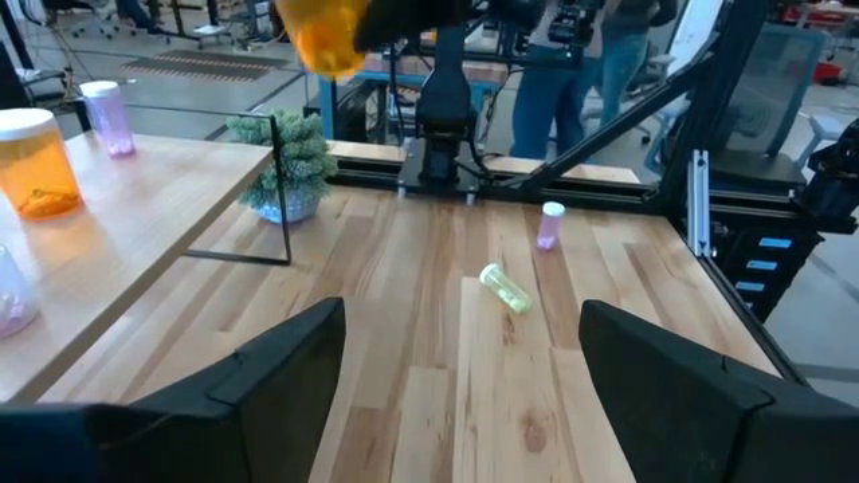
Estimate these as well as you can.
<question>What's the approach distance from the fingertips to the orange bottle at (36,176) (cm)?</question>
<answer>19.6</answer>
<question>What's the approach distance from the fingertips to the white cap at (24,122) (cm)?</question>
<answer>19.7</answer>
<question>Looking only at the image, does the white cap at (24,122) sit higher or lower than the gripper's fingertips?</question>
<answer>higher</answer>
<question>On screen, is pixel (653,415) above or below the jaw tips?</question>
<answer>below</answer>
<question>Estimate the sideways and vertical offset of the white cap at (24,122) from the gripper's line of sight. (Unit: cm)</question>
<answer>left: 27.9, then up: 3.4</answer>
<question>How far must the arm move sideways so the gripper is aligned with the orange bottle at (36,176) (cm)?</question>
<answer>left: 28.3</answer>
